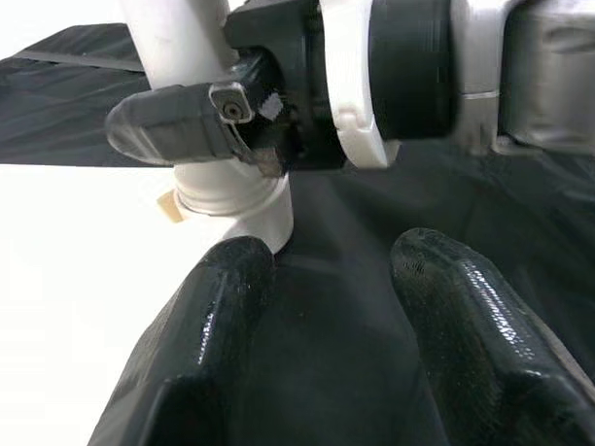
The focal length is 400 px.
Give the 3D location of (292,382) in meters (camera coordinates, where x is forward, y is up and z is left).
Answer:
(0.141, -0.058, 0.002)

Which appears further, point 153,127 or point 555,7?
point 153,127

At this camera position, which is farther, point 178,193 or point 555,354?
point 178,193

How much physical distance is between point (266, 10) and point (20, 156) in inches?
9.50

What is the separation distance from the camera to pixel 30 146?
270 millimetres

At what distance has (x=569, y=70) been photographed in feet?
0.278

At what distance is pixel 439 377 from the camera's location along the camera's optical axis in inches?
2.90

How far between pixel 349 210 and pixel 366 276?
41 mm

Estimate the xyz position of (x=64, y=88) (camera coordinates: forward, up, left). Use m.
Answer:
(0.335, 0.116, 0.201)

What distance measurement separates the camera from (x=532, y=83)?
0.091 m

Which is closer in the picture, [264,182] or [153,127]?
[153,127]

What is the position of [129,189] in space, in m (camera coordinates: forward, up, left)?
(0.212, 0.018, 0.091)

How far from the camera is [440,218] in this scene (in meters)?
0.186

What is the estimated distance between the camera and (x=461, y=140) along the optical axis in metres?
0.104

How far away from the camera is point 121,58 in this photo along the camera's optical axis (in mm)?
358

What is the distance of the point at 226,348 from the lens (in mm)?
62

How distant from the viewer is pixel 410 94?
9.5 cm

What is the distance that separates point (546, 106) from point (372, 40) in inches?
1.73

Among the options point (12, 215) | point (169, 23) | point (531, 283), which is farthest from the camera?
point (12, 215)

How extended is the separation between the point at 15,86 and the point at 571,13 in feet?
1.405

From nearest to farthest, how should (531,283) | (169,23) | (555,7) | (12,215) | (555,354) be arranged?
(555,354) < (555,7) < (169,23) < (531,283) < (12,215)

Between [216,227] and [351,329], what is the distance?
0.068 meters

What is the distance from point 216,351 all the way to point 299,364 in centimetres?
9.3
